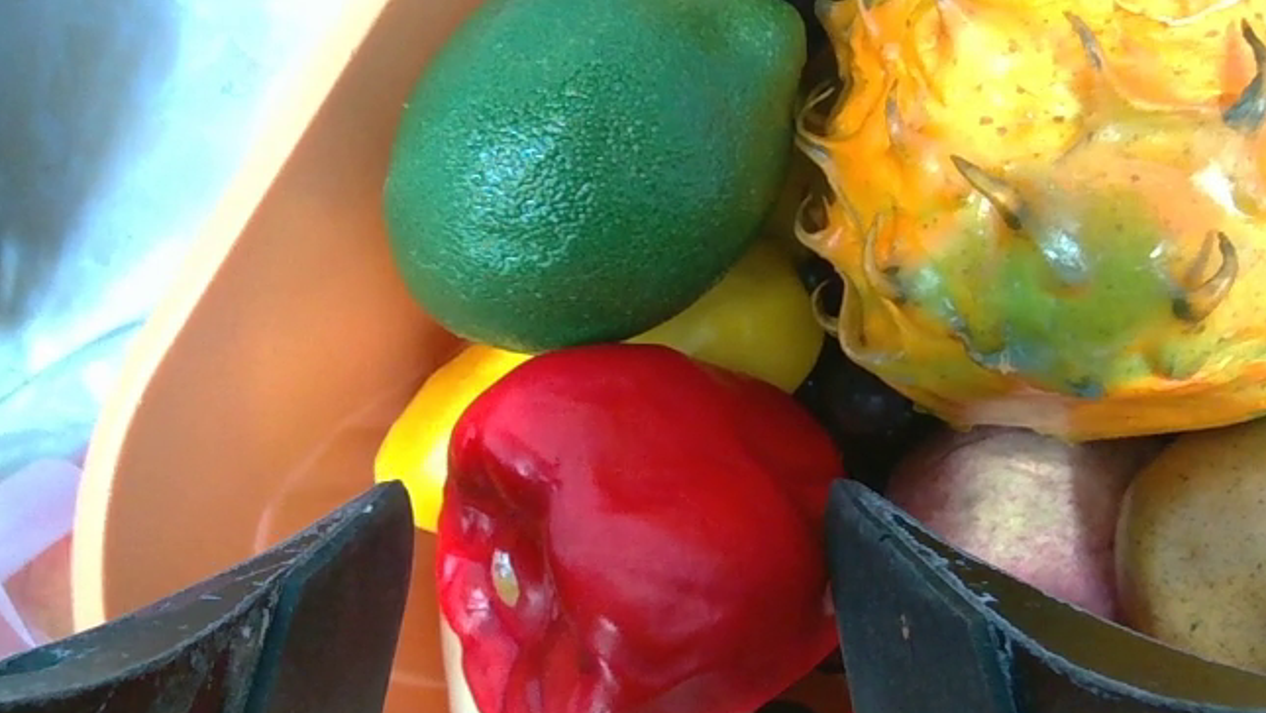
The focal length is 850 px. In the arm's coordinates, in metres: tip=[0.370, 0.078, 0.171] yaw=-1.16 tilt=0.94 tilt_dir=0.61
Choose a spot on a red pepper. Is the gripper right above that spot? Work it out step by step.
Red pepper: pixel (642, 466)
Going straight down, the gripper lands at: (617, 500)
Offset right in the image ≈ 0.009 m
Offset up in the image ≈ 0.007 m
Image right, in the arm's axes = (cos(yaw), sin(yaw)) = (cos(-1.16), sin(-1.16)) = (0.399, -0.917)
Image up, in the arm's axes = (-sin(yaw), cos(yaw)) = (0.917, 0.399)
Move = offset right × image right + offset up × image up = 0.009 × (0.399, -0.917) + 0.007 × (0.917, 0.399) = (0.010, -0.005) m
Goal = tip + move = (0.370, 0.078) + (0.010, -0.005) = (0.380, 0.073) m
Length of the move = √(0.010² + (-0.005)²) = 0.011 m
Lined up (within 0.02 m)? 0.011 < 0.02, so yes
